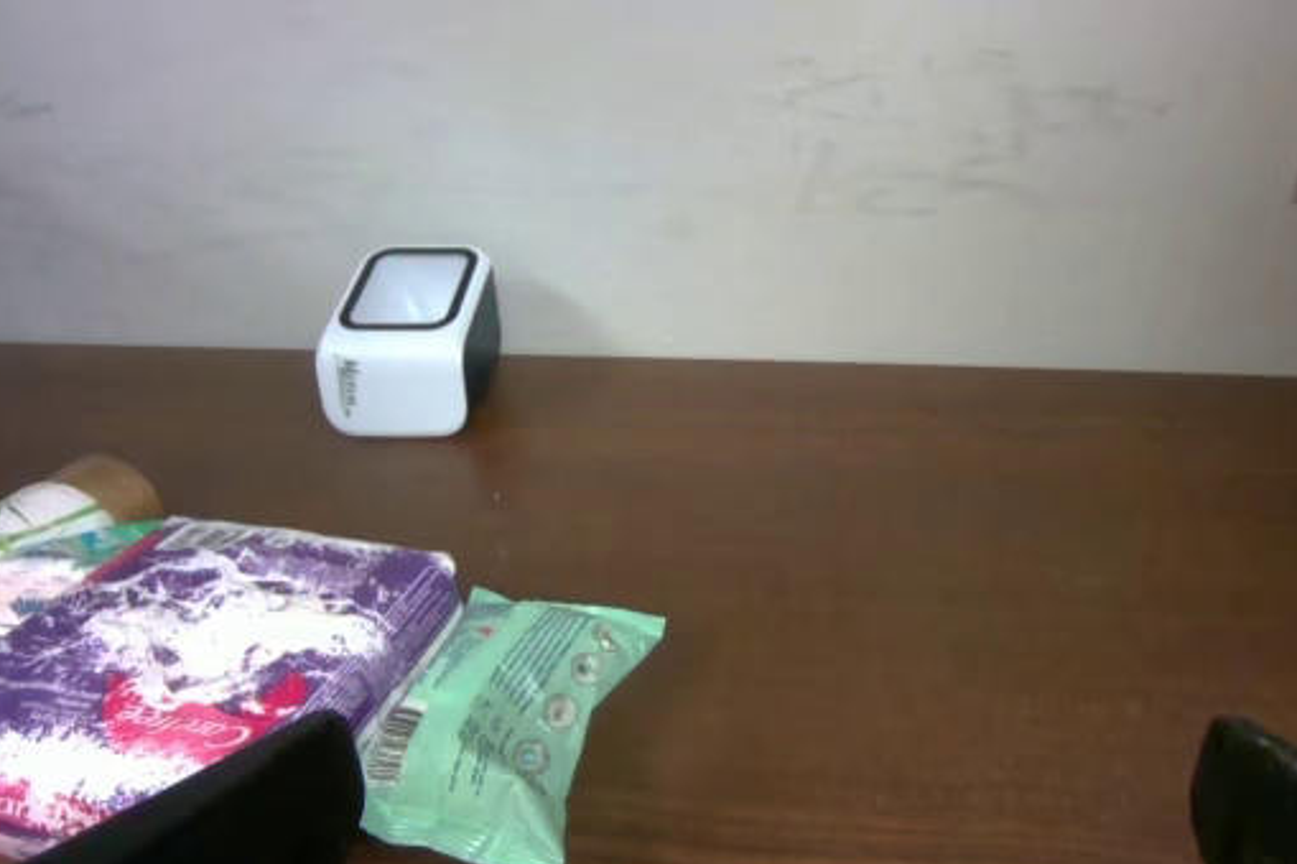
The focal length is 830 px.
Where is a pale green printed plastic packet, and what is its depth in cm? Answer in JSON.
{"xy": [472, 755], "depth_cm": 25.6}
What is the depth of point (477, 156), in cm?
56.4
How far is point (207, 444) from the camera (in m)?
0.513
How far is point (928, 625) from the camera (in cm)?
37.3
